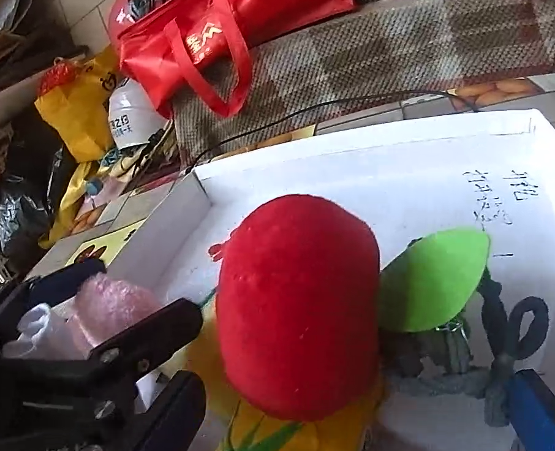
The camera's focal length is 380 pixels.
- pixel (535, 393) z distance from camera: 3 in
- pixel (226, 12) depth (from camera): 19 in
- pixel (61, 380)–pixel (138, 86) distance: 30 in
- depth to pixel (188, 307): 6 in
